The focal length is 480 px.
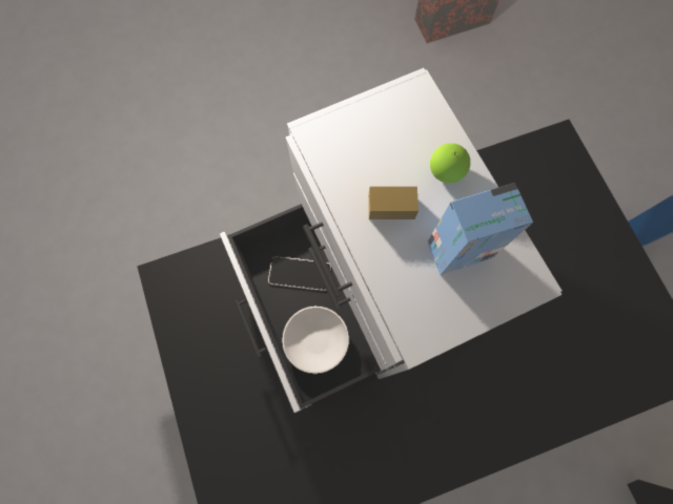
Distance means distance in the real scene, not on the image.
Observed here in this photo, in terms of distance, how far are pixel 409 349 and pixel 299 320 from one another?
0.459 m

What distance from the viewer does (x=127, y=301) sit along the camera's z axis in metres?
2.216

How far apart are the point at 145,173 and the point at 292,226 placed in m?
1.486

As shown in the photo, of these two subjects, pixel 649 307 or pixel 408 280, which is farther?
pixel 649 307

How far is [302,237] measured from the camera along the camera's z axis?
1220mm

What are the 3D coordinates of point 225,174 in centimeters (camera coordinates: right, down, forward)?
(-55.7, -38.8, 239.5)

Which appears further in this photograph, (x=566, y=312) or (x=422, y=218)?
(x=566, y=312)

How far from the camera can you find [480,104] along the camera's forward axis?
2.499m

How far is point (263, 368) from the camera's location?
1.280 m

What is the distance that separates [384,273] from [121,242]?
6.241ft

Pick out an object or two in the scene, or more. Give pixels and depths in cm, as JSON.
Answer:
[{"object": "bowl", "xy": [315, 339], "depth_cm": 114.3}, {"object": "box", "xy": [477, 228], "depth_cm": 59.6}, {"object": "phone", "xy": [296, 273], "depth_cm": 118.5}, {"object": "block", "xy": [392, 202], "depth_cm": 75.2}]

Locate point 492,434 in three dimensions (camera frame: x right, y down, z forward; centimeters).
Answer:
(40.2, 47.0, 123.0)

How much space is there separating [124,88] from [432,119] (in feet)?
7.335

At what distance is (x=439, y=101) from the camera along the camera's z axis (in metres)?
0.845

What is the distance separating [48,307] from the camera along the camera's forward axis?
2.211 meters

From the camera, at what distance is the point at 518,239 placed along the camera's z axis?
77.1 centimetres

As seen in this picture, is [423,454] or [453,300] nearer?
[453,300]

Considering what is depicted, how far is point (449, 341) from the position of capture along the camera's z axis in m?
0.726
